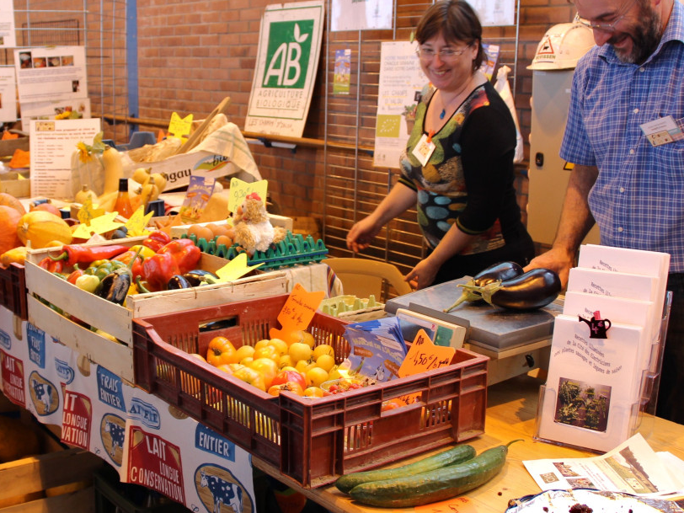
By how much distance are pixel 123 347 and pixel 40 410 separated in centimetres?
91

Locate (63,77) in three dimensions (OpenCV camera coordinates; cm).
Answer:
(-202, -130, 560)

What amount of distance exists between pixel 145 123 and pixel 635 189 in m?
5.86

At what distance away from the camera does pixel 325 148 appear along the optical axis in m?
5.40

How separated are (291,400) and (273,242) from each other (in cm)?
94

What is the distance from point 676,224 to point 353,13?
334cm

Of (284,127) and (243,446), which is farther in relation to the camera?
(284,127)

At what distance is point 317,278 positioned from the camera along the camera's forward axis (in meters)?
2.28

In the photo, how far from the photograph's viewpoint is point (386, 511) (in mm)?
1447

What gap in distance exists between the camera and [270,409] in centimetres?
151

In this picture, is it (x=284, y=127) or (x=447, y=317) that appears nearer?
(x=447, y=317)

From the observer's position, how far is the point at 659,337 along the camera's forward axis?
1.73 meters

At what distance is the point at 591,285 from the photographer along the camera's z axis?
1.68 metres

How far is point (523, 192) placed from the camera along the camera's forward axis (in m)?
4.22

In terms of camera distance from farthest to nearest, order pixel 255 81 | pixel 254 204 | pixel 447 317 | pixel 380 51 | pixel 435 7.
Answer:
pixel 255 81, pixel 380 51, pixel 435 7, pixel 254 204, pixel 447 317

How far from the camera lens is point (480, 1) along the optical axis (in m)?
4.25

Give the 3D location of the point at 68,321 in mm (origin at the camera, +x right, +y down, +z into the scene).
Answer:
(-786, 187, 2237)

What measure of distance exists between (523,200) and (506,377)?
8.03 ft

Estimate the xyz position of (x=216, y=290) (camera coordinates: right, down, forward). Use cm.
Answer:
(-32, 9, 202)

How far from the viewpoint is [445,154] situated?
290 centimetres

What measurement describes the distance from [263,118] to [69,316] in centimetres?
377

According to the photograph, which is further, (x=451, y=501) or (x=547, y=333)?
(x=547, y=333)

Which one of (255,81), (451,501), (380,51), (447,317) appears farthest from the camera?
(255,81)
